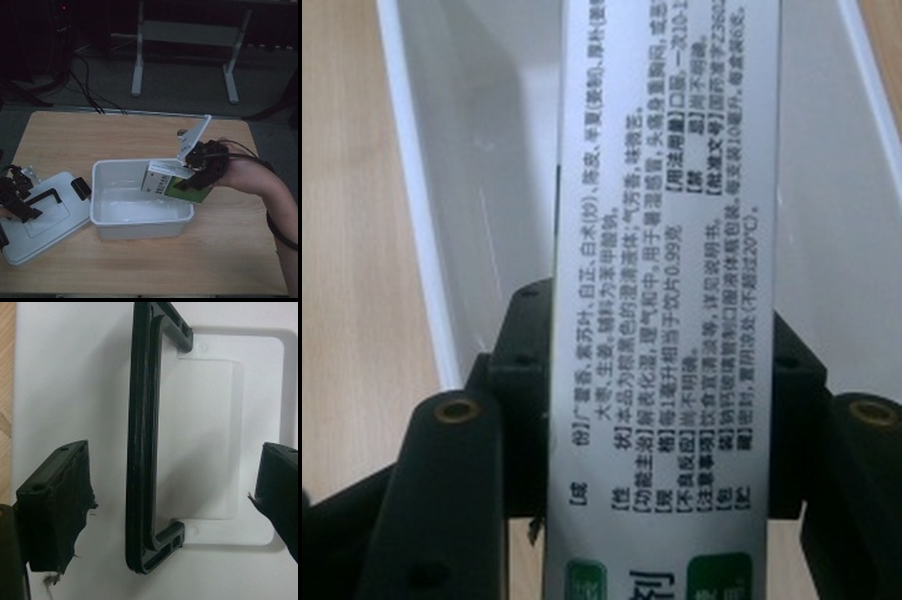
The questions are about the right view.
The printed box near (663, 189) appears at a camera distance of 7.2 cm.
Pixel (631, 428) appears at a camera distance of 7.2 cm.
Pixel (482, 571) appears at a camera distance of 4.9 cm.
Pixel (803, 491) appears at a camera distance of 8.2 cm.
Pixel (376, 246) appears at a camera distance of 31.3 cm.
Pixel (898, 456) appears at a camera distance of 6.7 cm.
